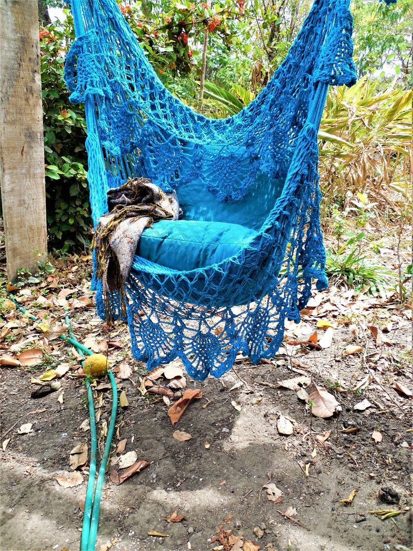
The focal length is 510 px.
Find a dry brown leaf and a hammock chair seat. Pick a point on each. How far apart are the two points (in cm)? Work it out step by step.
Dry brown leaf: at (183, 404), depth ≈ 204.7 cm
Hammock chair seat: at (209, 227), depth ≈ 190.3 cm
Gap across the image ≈ 70.3 cm
Depth gap = 204.7 − 190.3 = 14.4 cm
Distance = √(gap across the image² + depth gap²) = √(70.3² + 14.4²) = 71.8 cm
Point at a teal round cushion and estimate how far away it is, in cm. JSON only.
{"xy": [192, 243], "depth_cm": 183.3}
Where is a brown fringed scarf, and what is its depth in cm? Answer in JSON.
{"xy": [127, 232], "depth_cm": 189.2}
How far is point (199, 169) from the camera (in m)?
2.489
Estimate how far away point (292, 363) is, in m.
2.272
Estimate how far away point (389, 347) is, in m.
2.327
